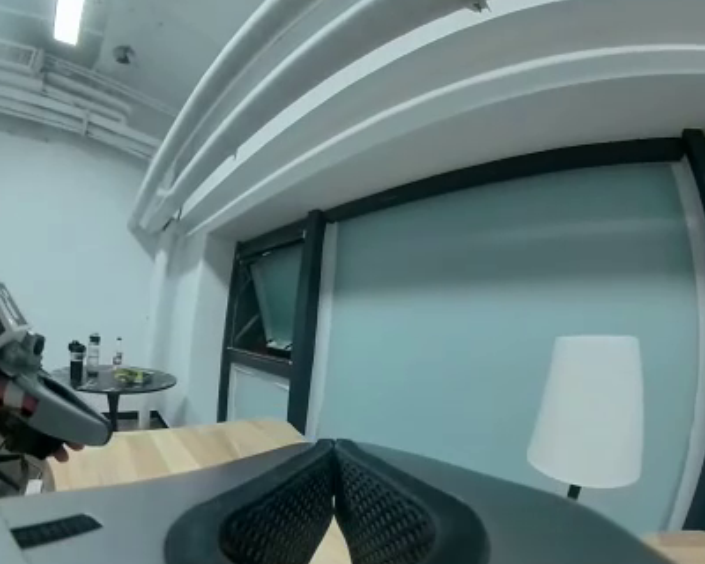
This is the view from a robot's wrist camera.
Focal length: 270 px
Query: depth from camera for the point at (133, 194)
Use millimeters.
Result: 2093 mm
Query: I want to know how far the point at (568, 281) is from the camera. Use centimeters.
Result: 74.4 cm
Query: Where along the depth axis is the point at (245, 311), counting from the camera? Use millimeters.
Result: 1994 mm
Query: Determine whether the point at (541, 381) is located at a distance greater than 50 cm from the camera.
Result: Yes
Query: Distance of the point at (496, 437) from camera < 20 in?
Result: No
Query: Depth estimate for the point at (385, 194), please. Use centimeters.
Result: 121.9 cm
